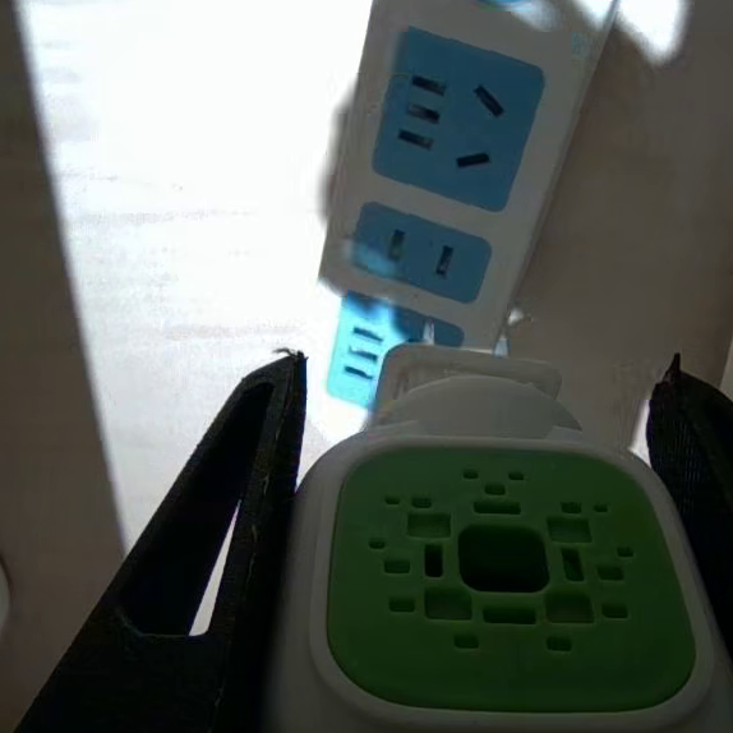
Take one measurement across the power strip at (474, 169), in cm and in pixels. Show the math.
True size ≈ 5.2 cm
Endpoints: (346, 125), (550, 196)
Size in pixels = √((550 - 346)² + (196 - 125)²) = 216 px
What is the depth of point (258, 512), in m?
0.092
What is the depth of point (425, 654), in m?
0.076
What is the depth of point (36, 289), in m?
0.280
